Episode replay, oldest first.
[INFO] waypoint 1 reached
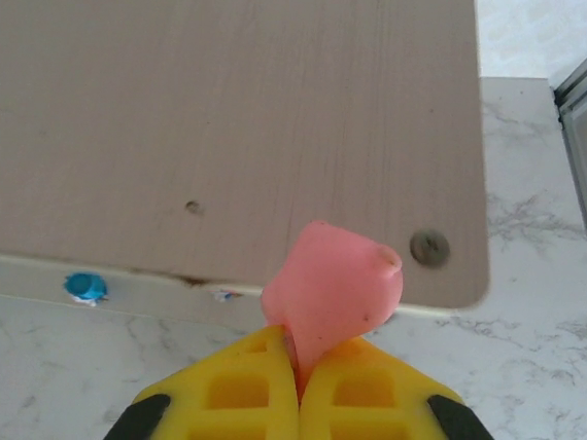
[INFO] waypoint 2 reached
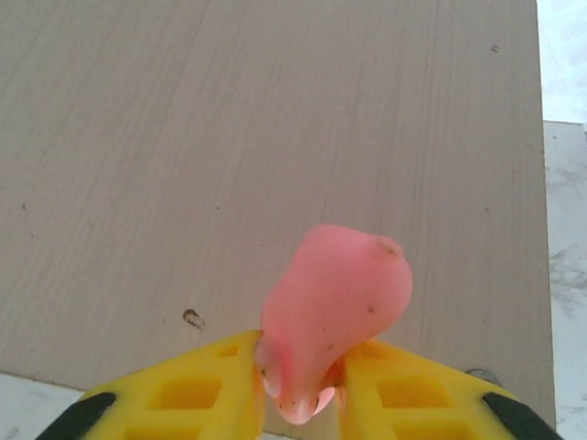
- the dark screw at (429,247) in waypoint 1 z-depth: 13 centimeters
